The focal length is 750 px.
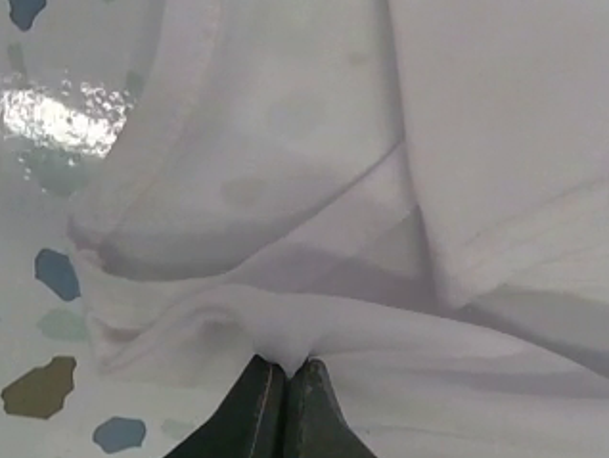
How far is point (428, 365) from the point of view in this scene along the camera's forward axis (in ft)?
0.64

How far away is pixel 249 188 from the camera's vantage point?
0.19 metres

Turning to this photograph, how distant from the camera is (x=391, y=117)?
18.1 centimetres

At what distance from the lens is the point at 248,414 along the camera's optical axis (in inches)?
4.21

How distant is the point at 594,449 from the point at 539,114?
0.331 feet

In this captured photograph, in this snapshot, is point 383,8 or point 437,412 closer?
point 383,8

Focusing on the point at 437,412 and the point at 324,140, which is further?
the point at 437,412

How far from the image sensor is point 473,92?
0.584 ft

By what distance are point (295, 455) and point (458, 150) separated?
0.11 m

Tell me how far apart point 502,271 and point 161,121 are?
94mm

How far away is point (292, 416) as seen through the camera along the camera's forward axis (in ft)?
0.35

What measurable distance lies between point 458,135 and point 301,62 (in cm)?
4.2

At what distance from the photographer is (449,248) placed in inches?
7.47

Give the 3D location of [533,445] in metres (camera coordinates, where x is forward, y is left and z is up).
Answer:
(0.210, -0.066, -0.062)

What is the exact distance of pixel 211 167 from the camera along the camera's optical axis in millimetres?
186

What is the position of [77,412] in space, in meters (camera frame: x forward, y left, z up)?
(0.211, 0.064, -0.052)

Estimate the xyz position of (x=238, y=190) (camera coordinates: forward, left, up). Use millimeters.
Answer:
(188, 16, 9)

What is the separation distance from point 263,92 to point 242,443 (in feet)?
0.34

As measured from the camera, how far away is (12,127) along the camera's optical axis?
0.18m

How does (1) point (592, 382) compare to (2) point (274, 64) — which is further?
(1) point (592, 382)

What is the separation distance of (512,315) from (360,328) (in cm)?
4.4
